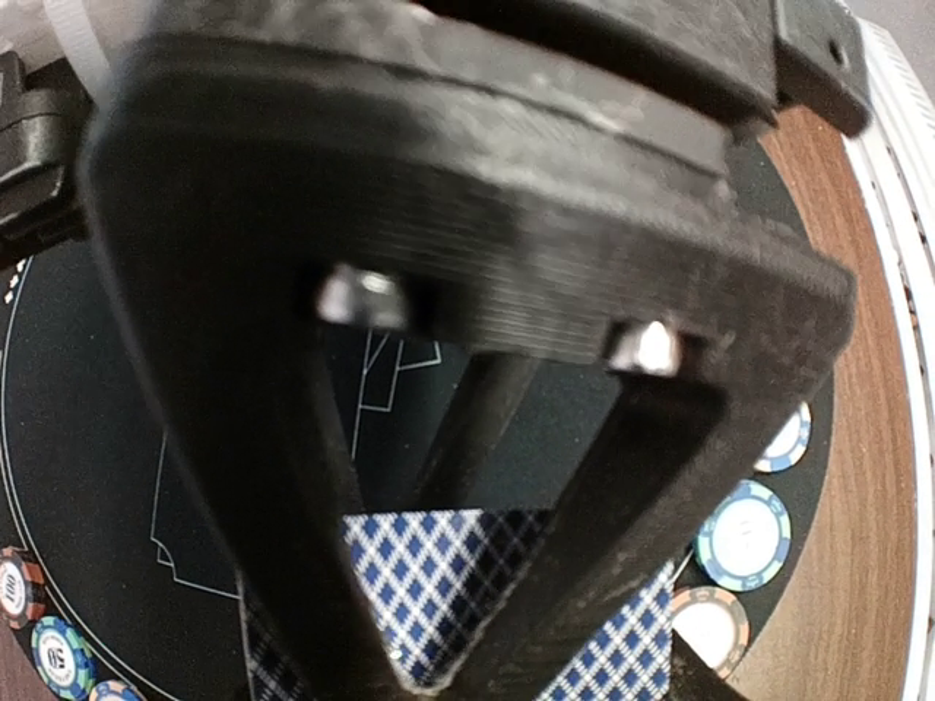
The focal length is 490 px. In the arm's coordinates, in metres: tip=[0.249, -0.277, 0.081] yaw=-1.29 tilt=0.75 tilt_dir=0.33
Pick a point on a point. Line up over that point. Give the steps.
Point: pixel (425, 681)
Going straight down, the gripper lands at: (486, 620)
Error right in the picture ≈ -0.006 m
Error up in the picture ≈ -0.001 m
Picture right, in the arm's axes = (cos(yaw), sin(yaw)) = (cos(-1.29), sin(-1.29)) = (0.277, -0.961)
Picture up, in the arm's axes = (-sin(yaw), cos(yaw)) = (0.961, 0.277)
Move = error right × picture right + error up × picture up = -0.006 × (0.277, -0.961) + (-0.001) × (0.961, 0.277) = (-0.003, 0.005) m
New position = tip + move = (0.249, -0.277) + (-0.003, 0.005) = (0.246, -0.272) m
Length of the move = √((-0.003)² + 0.005²) = 0.006 m
Lined up before moving (within 0.02 m)? 0.006 < 0.02, so yes
